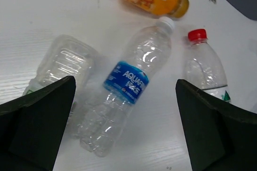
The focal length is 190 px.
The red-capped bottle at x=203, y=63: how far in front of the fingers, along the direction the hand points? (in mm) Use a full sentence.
The along-axis distance from the fingertips to the red-capped bottle at x=203, y=63 works out to 121 millimeters.
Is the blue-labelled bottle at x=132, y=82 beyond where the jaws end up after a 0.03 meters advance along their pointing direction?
yes
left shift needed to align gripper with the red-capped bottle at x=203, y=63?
no
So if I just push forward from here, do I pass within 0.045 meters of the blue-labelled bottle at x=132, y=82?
no
